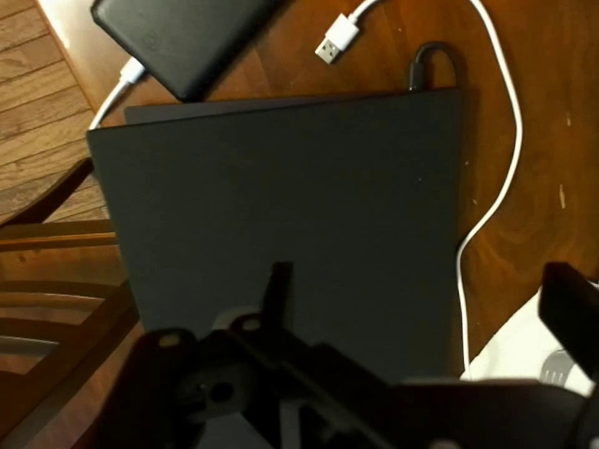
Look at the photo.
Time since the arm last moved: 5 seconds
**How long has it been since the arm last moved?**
It has been 5 seconds since the arm last moved.

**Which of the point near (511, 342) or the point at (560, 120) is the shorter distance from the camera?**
point at (560, 120)

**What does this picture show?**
A robot's gripper is over a wooden table that holds a flat black object like a closed laptop, a smaller black device and a white USB cable, with a wooden chair beside it.

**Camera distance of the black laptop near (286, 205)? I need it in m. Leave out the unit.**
0.292

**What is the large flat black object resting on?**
It is resting on a wooden table.

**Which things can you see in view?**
I can see a large flat black object, a smaller black device, a white cable, a white object, a wooden table, a wooden chair and part of a gripper.

